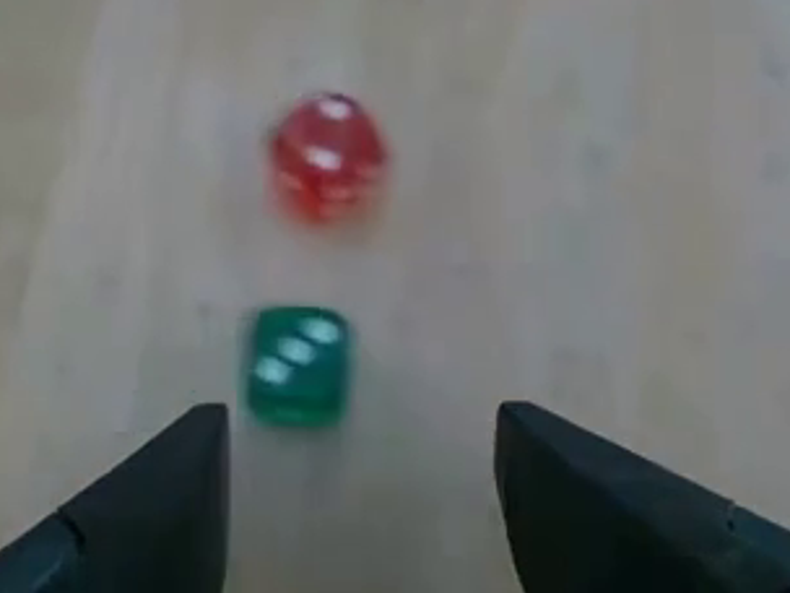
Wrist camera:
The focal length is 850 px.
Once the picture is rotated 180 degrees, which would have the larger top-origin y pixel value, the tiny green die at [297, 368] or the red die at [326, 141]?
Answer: the red die
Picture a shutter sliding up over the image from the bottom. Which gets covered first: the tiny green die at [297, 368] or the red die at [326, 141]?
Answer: the tiny green die
